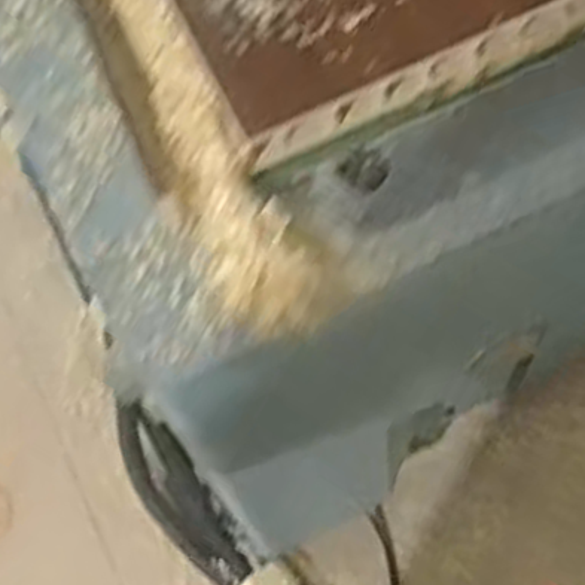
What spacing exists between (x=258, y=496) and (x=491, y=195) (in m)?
0.715

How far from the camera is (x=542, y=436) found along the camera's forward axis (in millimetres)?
1536

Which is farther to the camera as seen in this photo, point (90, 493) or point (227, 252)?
point (90, 493)

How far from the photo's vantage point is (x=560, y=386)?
156.3 cm

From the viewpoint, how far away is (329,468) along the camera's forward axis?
55.72 inches

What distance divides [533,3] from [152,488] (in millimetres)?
930

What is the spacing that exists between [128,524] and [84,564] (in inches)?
3.18

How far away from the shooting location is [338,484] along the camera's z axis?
4.655 feet

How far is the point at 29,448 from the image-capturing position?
5.243 ft

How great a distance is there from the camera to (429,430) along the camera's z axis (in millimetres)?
1546

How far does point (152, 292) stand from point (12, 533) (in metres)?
0.871

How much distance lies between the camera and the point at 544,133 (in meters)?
0.830

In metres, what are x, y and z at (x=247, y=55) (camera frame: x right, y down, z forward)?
(-0.030, -0.161, 0.807)

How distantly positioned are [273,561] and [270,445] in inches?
19.11

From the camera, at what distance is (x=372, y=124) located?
822 millimetres

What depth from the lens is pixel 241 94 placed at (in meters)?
0.799

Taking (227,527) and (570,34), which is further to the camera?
(227,527)

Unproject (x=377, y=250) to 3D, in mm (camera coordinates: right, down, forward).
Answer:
(60, -28, 796)

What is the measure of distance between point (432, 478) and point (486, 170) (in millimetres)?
790

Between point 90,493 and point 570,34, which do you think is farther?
point 90,493

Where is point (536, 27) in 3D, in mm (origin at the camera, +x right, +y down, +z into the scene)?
(175, -188, 825)
